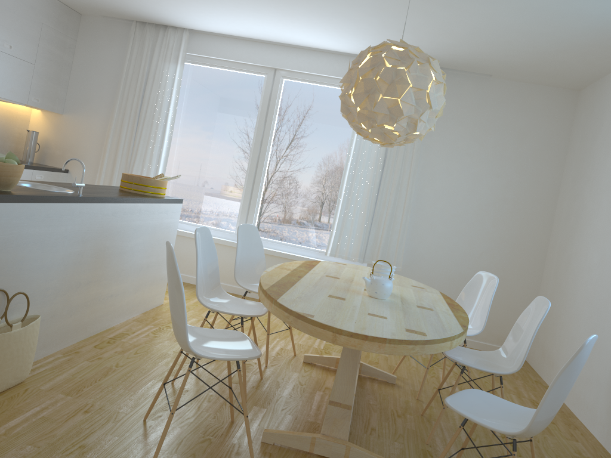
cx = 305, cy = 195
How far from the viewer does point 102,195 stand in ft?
11.5

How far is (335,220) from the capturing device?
18.0 ft

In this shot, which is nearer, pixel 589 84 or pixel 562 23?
pixel 562 23

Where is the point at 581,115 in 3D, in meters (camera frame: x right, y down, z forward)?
(2.61, -0.75, 4.99)

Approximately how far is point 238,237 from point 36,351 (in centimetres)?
149

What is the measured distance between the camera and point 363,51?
3106mm

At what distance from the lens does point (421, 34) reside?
4.42 m

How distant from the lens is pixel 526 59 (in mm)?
4550

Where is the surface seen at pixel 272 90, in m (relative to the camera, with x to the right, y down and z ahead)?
(-0.35, -1.14, 5.70)

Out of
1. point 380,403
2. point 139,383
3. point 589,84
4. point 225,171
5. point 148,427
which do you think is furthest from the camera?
point 225,171

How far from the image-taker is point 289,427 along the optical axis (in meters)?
2.78

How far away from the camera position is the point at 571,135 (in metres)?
5.17

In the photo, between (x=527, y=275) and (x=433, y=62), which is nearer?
(x=433, y=62)

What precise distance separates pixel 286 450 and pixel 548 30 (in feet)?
10.8

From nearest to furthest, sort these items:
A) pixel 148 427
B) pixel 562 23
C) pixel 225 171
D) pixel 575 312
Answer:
1. pixel 148 427
2. pixel 562 23
3. pixel 575 312
4. pixel 225 171

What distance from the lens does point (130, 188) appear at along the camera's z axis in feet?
14.1

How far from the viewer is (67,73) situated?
19.5 feet

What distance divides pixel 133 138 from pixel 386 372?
3.69 metres

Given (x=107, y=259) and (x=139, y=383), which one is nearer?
(x=139, y=383)

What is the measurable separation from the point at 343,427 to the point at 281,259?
10.2ft

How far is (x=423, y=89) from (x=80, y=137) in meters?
4.42

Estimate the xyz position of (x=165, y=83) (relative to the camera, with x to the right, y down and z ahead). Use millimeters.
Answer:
(-1519, -1216, 5734)

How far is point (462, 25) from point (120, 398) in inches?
136
